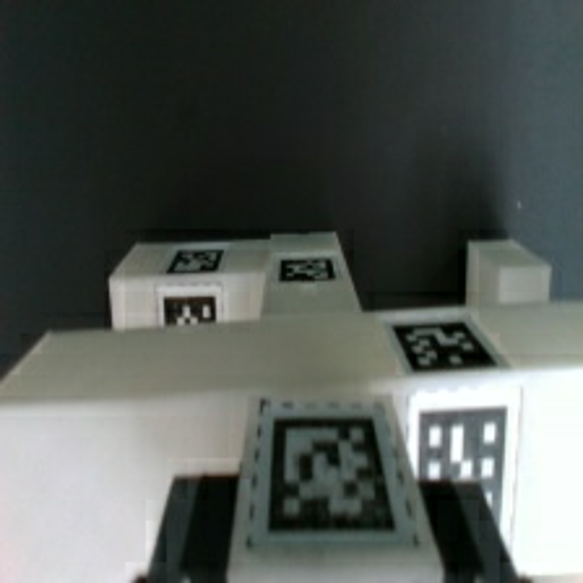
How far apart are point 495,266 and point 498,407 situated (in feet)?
0.258

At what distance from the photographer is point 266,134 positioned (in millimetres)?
182

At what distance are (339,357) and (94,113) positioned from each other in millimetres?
138

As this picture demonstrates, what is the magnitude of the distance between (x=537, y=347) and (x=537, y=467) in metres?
0.016

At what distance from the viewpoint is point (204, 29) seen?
0.579 feet

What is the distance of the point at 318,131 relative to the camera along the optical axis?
183 millimetres

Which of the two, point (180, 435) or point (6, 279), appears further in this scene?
point (6, 279)

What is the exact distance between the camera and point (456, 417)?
0.091m

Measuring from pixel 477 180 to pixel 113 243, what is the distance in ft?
0.544

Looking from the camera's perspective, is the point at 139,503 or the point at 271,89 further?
the point at 271,89

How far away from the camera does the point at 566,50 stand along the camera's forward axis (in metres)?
0.179

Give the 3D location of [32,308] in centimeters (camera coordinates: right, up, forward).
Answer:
(-12.2, -0.5, 19.1)

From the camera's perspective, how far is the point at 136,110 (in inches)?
7.10

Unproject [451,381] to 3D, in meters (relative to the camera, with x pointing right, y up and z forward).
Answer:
(0.034, -0.012, 0.090)

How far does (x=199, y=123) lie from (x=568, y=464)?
15.1 cm

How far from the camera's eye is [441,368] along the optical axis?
0.306ft

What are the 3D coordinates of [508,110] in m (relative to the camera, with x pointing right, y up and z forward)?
(0.094, 0.044, 0.182)

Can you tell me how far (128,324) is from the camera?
0.160 metres

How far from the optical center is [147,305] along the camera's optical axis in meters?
0.159

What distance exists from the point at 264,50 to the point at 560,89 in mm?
131

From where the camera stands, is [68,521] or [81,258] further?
[81,258]
